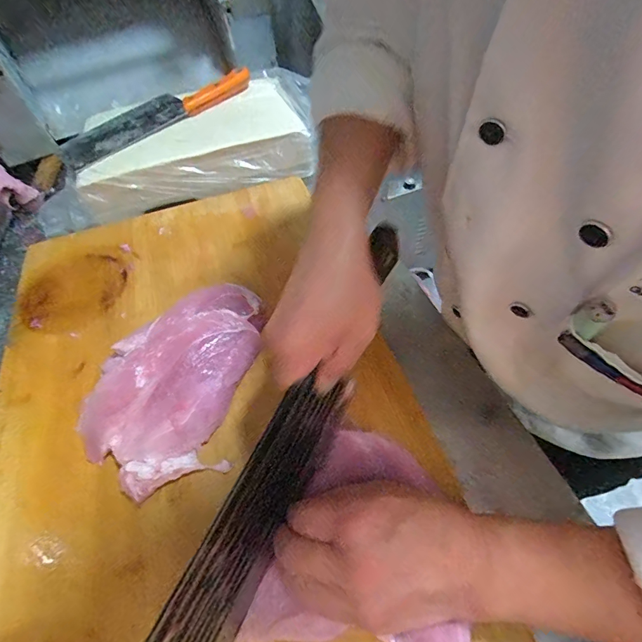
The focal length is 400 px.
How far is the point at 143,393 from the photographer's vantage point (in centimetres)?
32.3

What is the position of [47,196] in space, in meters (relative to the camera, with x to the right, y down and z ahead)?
(-0.418, -0.190, 0.606)

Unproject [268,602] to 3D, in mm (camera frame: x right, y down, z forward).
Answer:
(-34, 181, 254)

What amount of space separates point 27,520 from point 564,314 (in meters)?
0.414

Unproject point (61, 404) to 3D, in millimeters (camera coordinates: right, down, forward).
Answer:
(-236, 76, 361)

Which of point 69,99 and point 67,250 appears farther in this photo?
point 69,99

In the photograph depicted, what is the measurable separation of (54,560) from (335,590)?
0.707 ft

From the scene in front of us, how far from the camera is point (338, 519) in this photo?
0.743 feet

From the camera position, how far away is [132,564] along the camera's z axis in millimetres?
283

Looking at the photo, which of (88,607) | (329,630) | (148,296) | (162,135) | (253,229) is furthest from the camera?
(162,135)

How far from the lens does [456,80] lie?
0.219 metres

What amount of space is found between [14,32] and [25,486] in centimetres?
61.8

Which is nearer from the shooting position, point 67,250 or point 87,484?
point 87,484

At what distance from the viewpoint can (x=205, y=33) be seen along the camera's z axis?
2.075ft

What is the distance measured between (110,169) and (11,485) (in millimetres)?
383

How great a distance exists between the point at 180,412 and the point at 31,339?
209 mm

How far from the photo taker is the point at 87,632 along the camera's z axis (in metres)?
0.260

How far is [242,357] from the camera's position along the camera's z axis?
0.353m

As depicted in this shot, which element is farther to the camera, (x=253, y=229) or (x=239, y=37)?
(x=239, y=37)

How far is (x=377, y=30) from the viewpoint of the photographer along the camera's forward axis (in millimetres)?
267

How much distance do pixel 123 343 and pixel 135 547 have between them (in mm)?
165

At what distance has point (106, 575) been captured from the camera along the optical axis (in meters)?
0.280

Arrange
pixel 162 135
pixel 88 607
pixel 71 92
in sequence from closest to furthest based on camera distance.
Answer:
pixel 88 607
pixel 162 135
pixel 71 92
